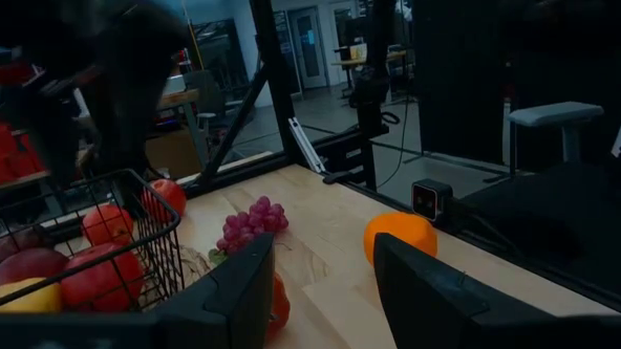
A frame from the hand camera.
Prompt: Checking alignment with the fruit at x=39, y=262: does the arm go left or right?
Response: left

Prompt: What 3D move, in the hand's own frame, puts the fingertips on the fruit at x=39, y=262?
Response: left: 32.2 centimetres; down: 16.1 centimetres; forward: 25.1 centimetres

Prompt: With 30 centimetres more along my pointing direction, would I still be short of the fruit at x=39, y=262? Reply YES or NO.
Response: NO

